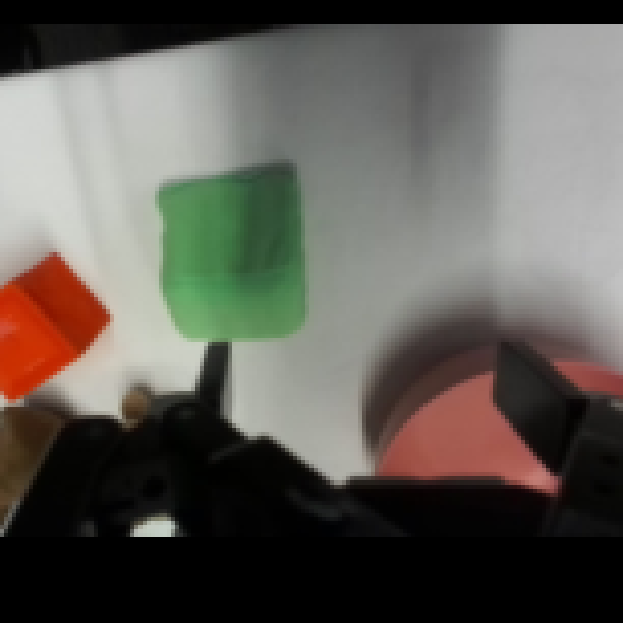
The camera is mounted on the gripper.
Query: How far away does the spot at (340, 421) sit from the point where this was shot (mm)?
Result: around 345 mm
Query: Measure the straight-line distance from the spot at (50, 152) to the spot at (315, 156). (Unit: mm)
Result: around 153 mm
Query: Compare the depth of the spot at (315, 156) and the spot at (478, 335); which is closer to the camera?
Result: the spot at (315, 156)
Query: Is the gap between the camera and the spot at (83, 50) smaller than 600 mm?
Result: no
